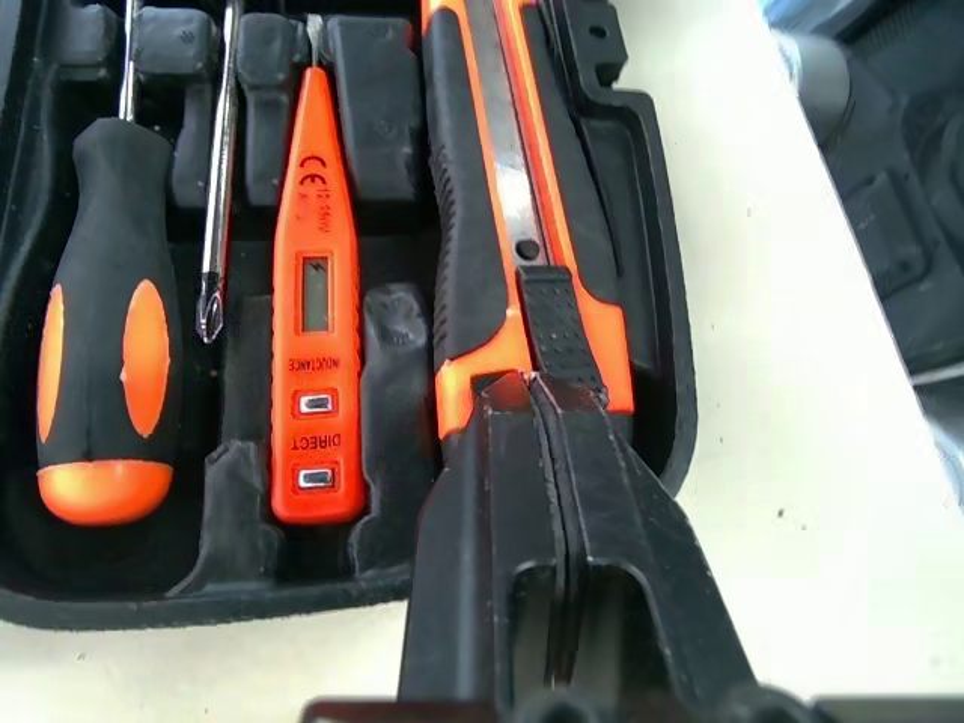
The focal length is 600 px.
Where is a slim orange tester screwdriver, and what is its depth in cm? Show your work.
Pixel: (312, 308)
Edge pixels: (274, 295), (357, 295)
Size in the image = 357 - 274 = 83 px
Physical size ≈ 1.6 cm
Depth = focal length · physical size / size in the image = 600 · 1.6 / 83 = 11.6 cm
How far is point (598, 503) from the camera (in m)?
0.06
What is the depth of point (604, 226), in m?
0.13
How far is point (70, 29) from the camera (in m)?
0.14
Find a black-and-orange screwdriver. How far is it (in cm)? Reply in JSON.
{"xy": [103, 386], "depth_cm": 10.7}
